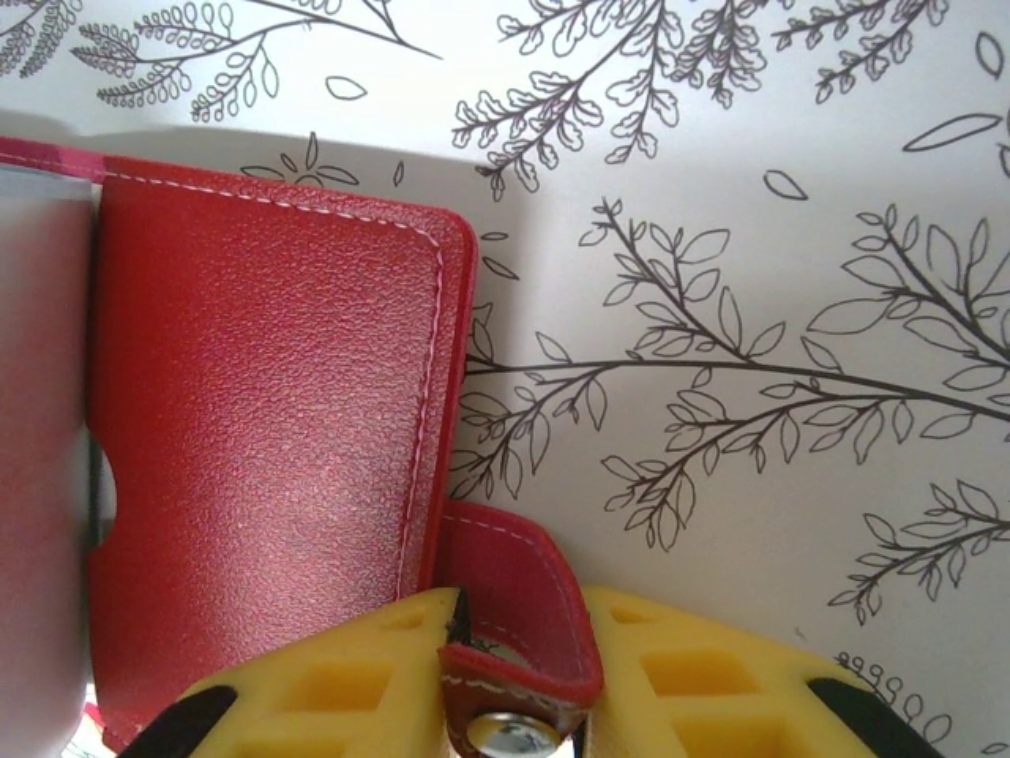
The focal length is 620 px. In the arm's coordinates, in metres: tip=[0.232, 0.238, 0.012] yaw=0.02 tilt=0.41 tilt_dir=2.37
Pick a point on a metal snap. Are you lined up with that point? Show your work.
Metal snap: at (510, 733)
Going straight down, the gripper lands at: (517, 613)
Error right in the picture ≈ 0.006 m
Error up in the picture ≈ 0.001 m
Picture right, in the arm's axes = (cos(yaw), sin(yaw)) = (cos(0.02), sin(0.02)) = (1.000, 0.020)
Picture up, in the arm's axes = (-sin(yaw), cos(yaw)) = (-0.020, 1.000)
Move = error right × picture right + error up × picture up = 0.006 × (1.000, 0.020) + 0.001 × (-0.020, 1.000) = (0.006, 0.001) m
Goal = tip + move = (0.232, 0.238) + (0.006, 0.001) = (0.238, 0.239) m
Length of the move = √(0.006² + 0.001²) = 0.006 m
Lined up (within 0.02 m)? 0.006 < 0.02, so yes
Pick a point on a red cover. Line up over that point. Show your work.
Red cover: at (269, 442)
Going straight down, the gripper lands at: (517, 613)
Error right in the picture ≈ -0.034 m
Error up in the picture ≈ 0.028 m
Picture right, in the arm's axes = (cos(yaw), sin(yaw)) = (cos(0.02), sin(0.02)) = (1.000, 0.020)
Picture up, in the arm's axes = (-sin(yaw), cos(yaw)) = (-0.020, 1.000)
Move = error right × picture right + error up × picture up = -0.034 × (1.000, 0.020) + 0.028 × (-0.020, 1.000) = (-0.035, 0.027) m
Goal = tip + move = (0.232, 0.238) + (-0.035, 0.027) = (0.197, 0.265) m
Length of the move = √((-0.035)² + 0.027²) = 0.044 m
Lined up before the move (within 0.02 m)? 0.044 ≥ 0.02, so no
